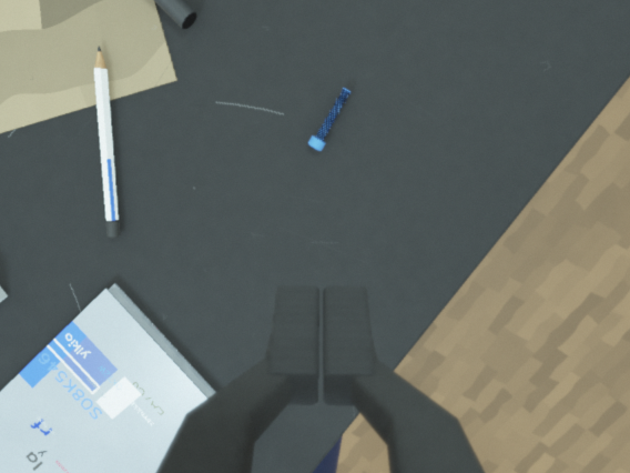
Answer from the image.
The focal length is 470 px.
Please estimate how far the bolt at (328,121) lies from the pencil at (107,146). 12.1 cm.
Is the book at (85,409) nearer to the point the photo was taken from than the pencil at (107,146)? No.
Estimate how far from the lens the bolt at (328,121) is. 22.9 cm.
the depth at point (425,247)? 24.1 cm.
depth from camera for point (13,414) 29.9 cm.
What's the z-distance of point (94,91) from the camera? 25.1 cm.
